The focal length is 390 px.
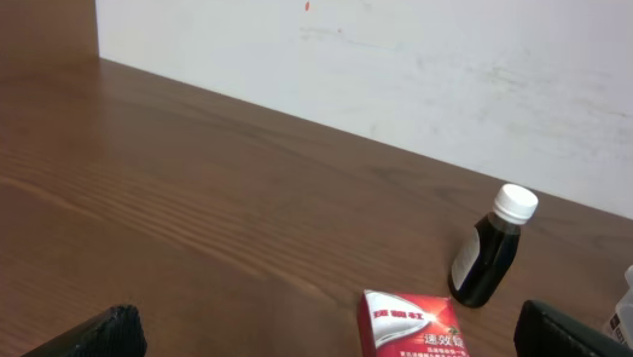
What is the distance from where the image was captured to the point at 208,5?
1.948 feet

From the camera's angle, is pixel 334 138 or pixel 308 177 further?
pixel 334 138

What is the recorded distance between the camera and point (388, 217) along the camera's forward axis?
0.45 meters

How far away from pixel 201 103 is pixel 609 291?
58.1 cm

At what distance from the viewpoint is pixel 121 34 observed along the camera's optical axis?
657 mm

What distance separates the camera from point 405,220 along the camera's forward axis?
446mm

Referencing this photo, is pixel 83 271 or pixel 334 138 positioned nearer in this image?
pixel 83 271

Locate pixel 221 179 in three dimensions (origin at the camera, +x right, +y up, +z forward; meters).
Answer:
(-0.107, -0.002, 0.444)

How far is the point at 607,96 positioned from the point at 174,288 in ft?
1.82

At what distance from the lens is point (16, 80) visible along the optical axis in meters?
0.56

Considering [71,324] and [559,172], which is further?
[559,172]

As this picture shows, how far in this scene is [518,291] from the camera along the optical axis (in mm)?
382

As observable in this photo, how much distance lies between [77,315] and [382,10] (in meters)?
0.48

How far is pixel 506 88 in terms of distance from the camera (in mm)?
526

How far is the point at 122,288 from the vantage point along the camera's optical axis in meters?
0.29

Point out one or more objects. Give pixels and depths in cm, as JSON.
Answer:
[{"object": "white cap", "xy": [516, 203], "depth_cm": 30.6}]

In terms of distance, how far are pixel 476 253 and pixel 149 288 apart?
0.27 meters

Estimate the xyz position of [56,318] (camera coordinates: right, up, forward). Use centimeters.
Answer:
(-17.6, -9.5, 26.4)
